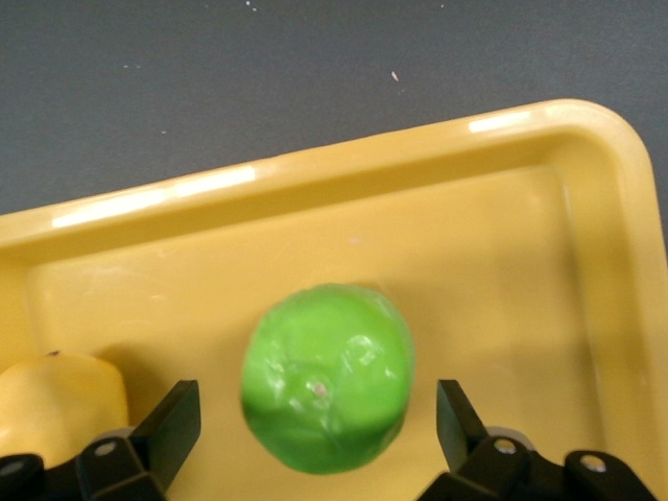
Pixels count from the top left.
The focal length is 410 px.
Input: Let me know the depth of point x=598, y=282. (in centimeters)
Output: 19.3 cm.
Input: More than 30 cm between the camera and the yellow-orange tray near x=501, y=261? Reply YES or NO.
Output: NO.
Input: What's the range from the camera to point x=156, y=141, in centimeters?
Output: 20.5 cm.
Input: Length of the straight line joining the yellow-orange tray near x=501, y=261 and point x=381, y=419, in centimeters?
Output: 10.2 cm.
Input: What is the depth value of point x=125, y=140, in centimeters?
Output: 20.6 cm.
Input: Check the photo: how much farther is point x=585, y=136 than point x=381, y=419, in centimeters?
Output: 2.9 cm.
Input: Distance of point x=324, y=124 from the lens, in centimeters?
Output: 20.2 cm.
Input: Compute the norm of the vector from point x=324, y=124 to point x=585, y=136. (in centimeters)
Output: 11.9 cm.
